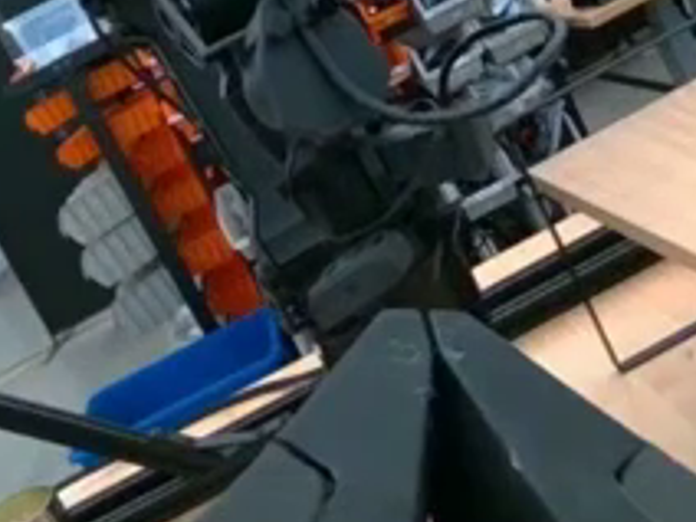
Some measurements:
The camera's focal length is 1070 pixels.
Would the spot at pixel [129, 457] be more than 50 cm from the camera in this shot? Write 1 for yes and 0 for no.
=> 1
